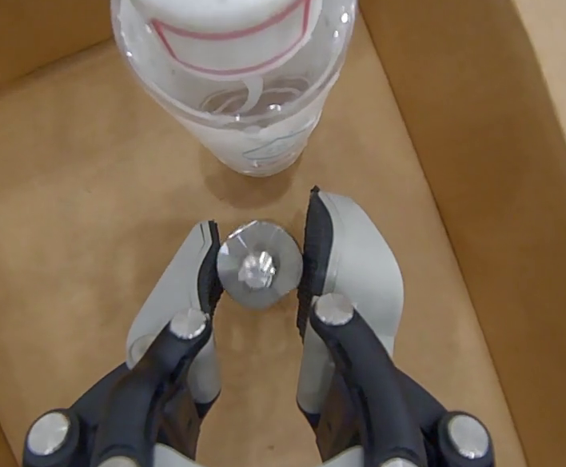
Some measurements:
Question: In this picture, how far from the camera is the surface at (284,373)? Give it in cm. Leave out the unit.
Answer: 15.8

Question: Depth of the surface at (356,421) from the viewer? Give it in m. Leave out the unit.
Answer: 0.072

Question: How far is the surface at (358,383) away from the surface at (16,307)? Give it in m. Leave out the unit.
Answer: 0.150

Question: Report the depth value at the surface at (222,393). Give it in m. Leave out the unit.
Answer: 0.159

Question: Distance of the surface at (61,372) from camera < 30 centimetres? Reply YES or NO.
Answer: YES.

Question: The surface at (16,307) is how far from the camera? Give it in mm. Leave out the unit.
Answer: 155

